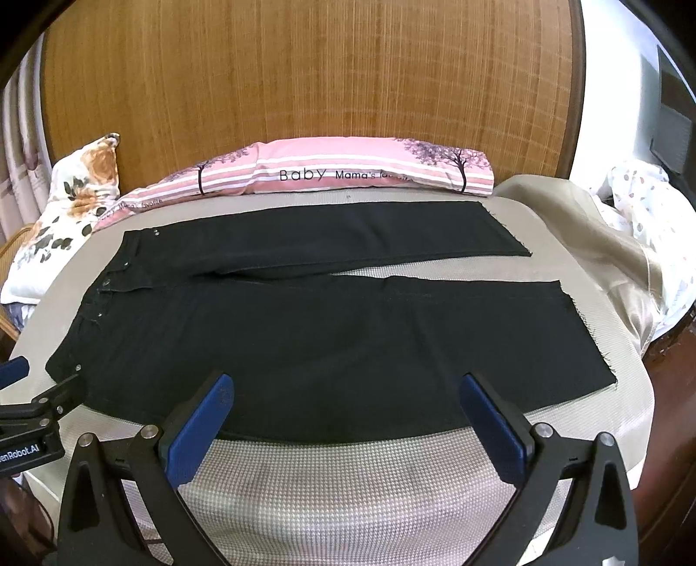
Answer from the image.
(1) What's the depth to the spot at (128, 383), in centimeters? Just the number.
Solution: 20.8
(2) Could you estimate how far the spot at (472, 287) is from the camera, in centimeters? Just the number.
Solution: 32.1
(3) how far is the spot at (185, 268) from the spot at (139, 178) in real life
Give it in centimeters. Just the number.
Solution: 63.2
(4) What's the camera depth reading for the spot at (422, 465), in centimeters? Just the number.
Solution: 17.2
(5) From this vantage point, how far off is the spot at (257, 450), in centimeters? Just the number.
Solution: 18.1
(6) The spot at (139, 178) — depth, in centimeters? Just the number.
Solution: 62.3
